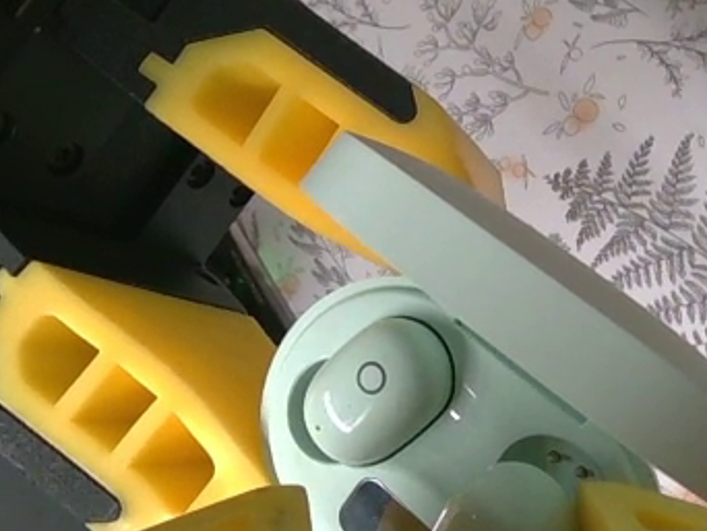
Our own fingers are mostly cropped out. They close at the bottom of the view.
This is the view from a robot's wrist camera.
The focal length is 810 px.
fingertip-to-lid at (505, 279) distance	0.03 m
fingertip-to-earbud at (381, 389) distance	0.02 m
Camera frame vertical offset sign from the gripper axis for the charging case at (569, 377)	Up
